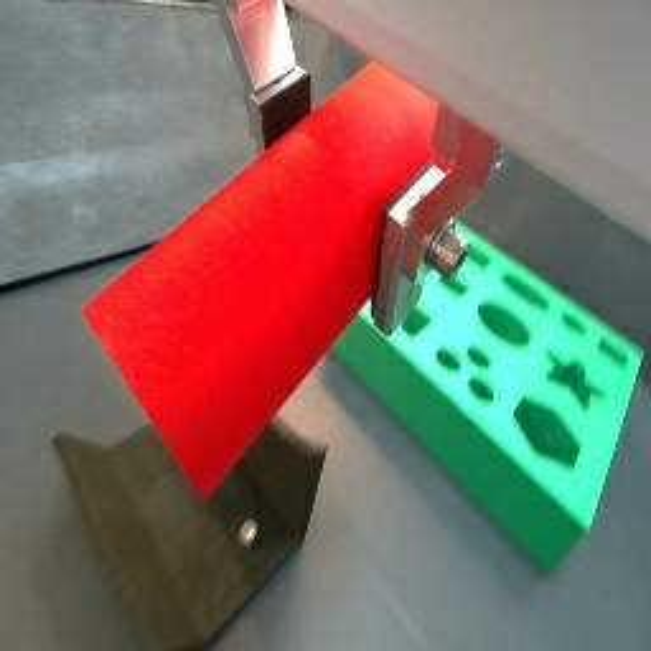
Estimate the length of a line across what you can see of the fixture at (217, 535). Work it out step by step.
Physical size: about 12.1 cm
Edge pixels: (91, 541), (305, 532)
Size in pixels = sqrt((305 - 91)^2 + (541 - 532)^2) = 214 px
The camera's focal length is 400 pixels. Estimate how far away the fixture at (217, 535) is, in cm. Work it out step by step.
Depth = focal length * physical size / size in pixels = 400 * 12.1 / 214 = 22.6 cm
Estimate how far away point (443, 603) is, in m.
0.258
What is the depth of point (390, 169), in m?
0.132
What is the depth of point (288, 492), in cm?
24.9
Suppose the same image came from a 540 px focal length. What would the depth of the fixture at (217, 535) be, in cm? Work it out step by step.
Depth = focal length * physical size / size in pixels = 540 * 12.1 / 214 = 30.5 cm
